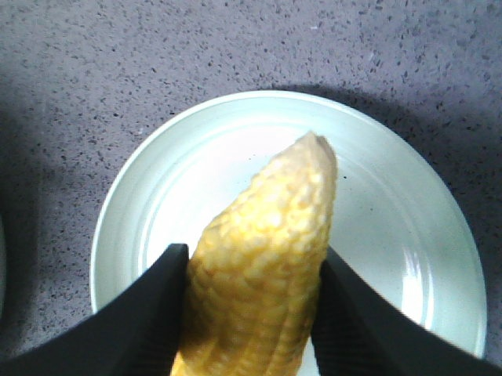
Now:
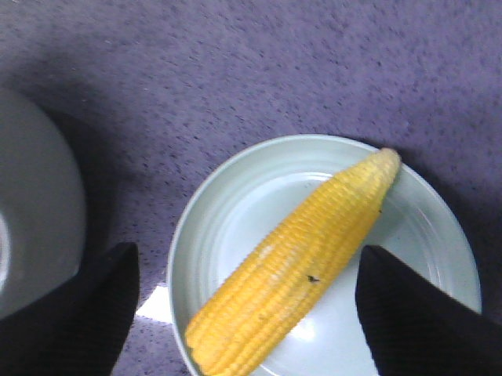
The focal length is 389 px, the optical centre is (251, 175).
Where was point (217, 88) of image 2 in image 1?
[133, 47]
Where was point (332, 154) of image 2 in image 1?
[274, 111]
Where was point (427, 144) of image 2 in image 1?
[403, 79]
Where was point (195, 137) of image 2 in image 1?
[115, 114]
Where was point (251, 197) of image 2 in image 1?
[185, 182]
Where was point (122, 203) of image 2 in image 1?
[45, 207]
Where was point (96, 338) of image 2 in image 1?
on the gripper
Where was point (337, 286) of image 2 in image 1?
hidden
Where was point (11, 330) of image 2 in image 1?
on the gripper
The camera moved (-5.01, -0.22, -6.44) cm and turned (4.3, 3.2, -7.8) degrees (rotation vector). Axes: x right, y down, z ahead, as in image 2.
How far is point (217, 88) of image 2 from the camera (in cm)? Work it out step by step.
In image 1: (133, 47)
Lens distortion: small
Corrected for the turn = (133, 47) rotated by (-4.3, -3.2, 7.8) degrees = (128, 61)
Shift in x = 128 - 217 = -89 px
Pixels from centre = 128 - 251 = -123 px
Depth = (focal length * move right - pixels from centre * move ahead) / shift = (389 * (-5.01) - (-123) * (-6.44)) / (-89) = (-1948.89 - 792.12) / (-89) = -2741.01 / (-89) = 30.8 cm
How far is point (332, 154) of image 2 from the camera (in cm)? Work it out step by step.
In image 1: (274, 111)
Lens distortion: small
Corrected for the turn = (274, 111) rotated by (-4.3, -3.2, 7.8) degrees = (259, 143)
Shift in x = 259 - 332 = -73 px
Pixels from centre = 259 - 251 = 8 px
Depth = (focal length * move right - pixels from centre * move ahead) / shift = (389 * (-5.01) - 8 * (-6.44)) / (-73) = (-1948.89 - (-51.52)) / (-73) = -1897.37 / (-73) = 26.0 cm
